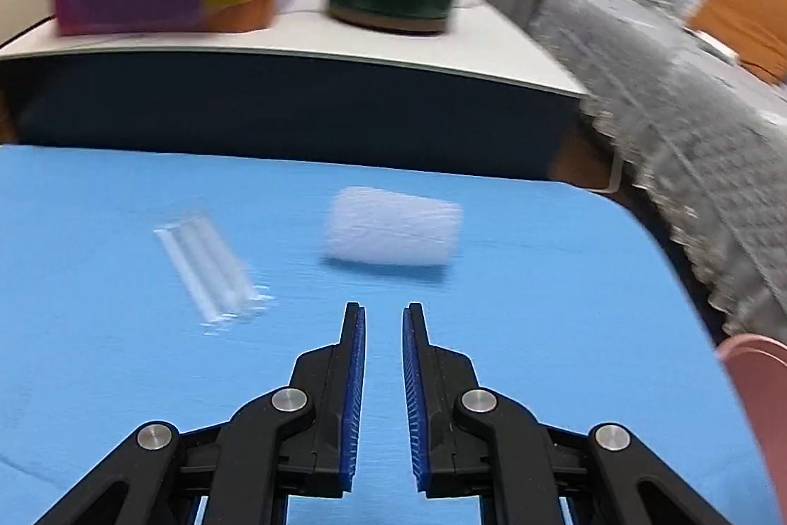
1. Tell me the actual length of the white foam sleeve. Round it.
9 cm
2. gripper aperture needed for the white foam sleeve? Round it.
5 cm
